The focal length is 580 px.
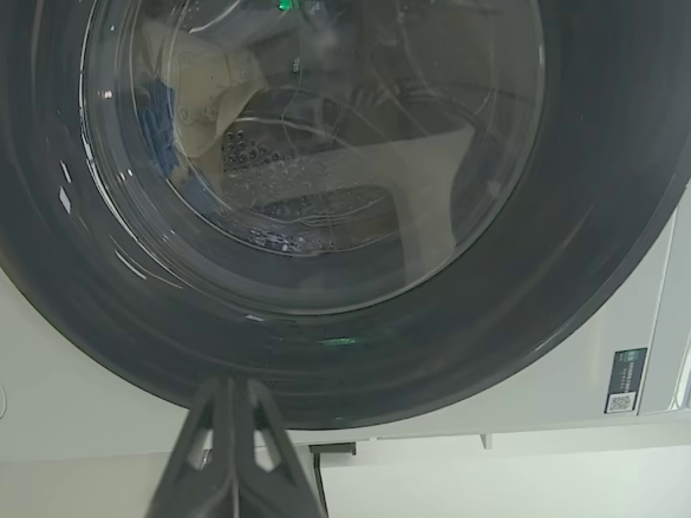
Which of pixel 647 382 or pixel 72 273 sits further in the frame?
pixel 647 382

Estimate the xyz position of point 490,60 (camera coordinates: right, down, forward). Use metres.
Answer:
(0.089, -0.123, 0.402)

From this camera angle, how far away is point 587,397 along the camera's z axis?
534mm

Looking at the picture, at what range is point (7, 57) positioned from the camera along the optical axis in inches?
12.56

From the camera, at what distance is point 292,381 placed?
0.444m

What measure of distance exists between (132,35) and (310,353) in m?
0.257

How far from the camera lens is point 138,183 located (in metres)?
0.399

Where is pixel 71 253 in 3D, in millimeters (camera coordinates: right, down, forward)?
(-182, -6, 363)

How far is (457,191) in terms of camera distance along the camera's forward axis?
434 mm

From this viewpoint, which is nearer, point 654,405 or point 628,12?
point 628,12

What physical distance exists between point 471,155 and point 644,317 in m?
0.210

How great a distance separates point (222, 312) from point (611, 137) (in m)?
0.277

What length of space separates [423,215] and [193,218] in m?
0.170

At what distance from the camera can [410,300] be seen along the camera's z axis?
445 millimetres

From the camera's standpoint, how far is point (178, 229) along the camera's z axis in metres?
0.427

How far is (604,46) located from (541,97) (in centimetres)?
4.1

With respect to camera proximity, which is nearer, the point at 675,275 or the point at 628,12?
the point at 628,12

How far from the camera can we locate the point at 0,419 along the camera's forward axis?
0.458 meters

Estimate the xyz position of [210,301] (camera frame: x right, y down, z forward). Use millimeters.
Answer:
(-101, 32, 431)

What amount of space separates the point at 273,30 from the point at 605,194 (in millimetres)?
236

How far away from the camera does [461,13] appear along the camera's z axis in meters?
0.395
